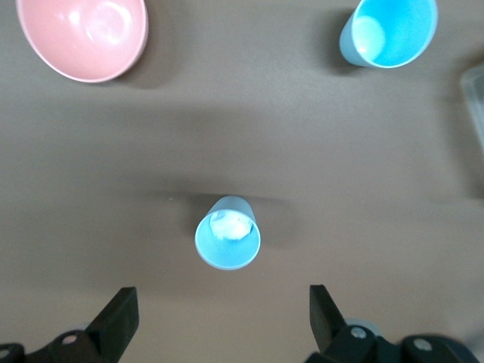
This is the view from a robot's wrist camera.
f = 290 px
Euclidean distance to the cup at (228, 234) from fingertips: 24 cm
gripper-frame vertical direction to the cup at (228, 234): down
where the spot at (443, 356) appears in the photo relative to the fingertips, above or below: below
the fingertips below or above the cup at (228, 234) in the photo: below
